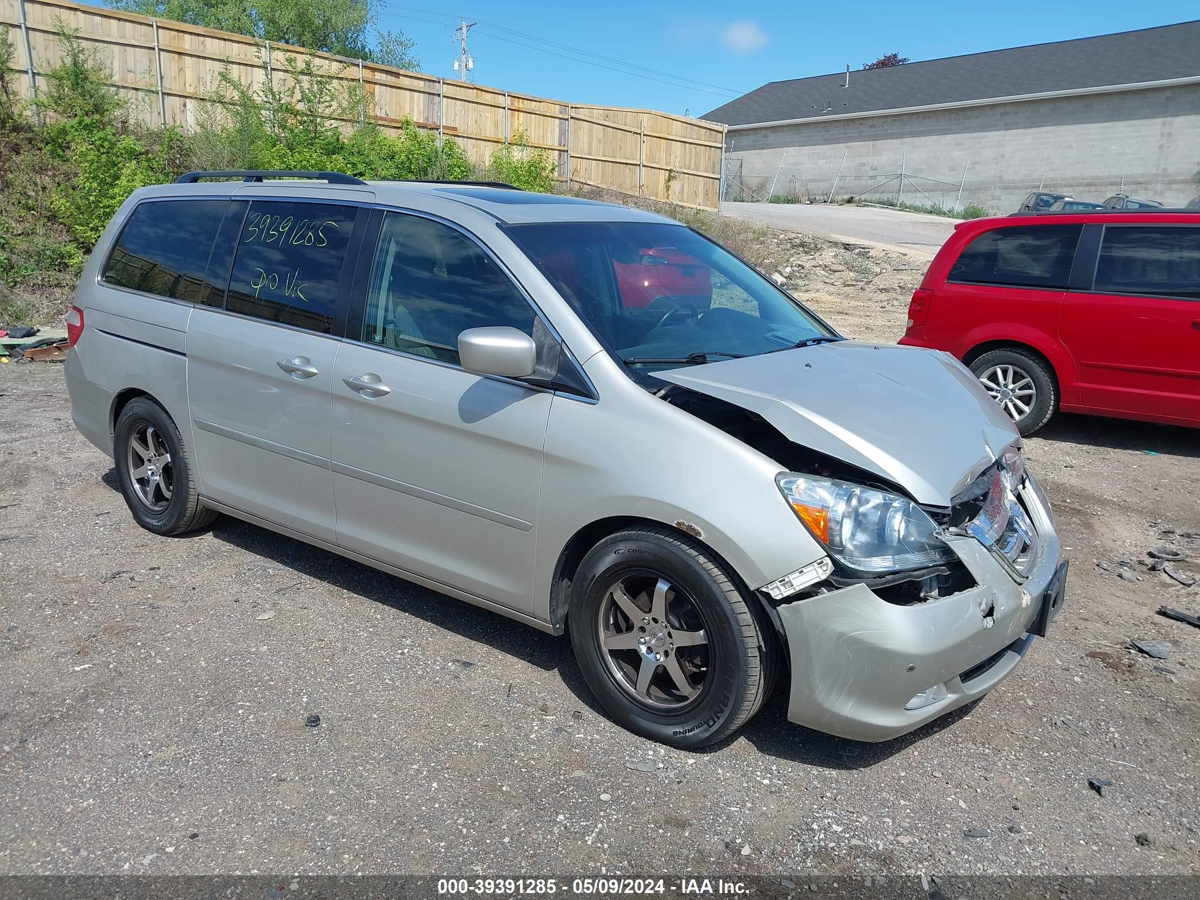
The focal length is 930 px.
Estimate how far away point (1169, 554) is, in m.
5.38
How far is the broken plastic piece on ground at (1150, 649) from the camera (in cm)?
420.3
